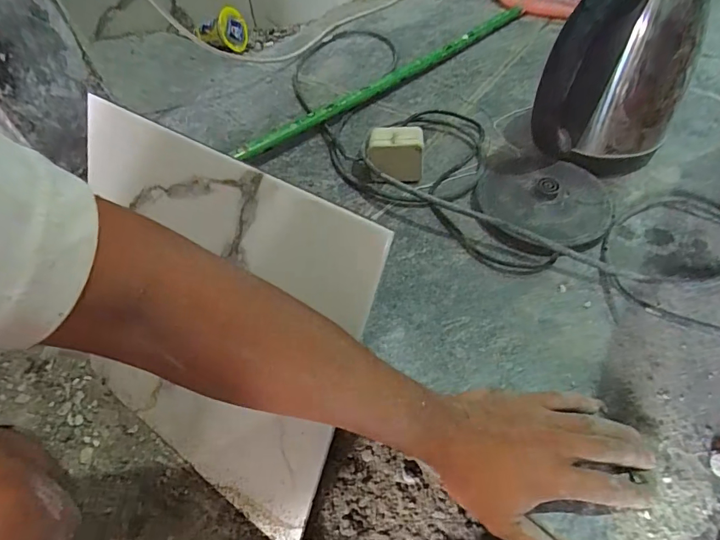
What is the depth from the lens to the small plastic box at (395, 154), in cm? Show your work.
Opposite edges: (366, 154), (422, 154)
True size across the view ≈ 7.0 cm
Apparent size = 422 − 366 = 56 px
Focal length ≈ 420 px
Distance from the camera = focal length × true size / apparent size = 420 × 7.0 / 56 = 52.5 cm
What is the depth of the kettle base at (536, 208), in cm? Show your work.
Opposite edges: (483, 172), (610, 222)
True size across the view ≈ 15.8 cm
Apparent size = √((610 − 483)² + (222 − 172)²) = 136 px
Distance from the camera = focal length × true size / apparent size = 420 × 15.8 / 136 = 48.8 cm
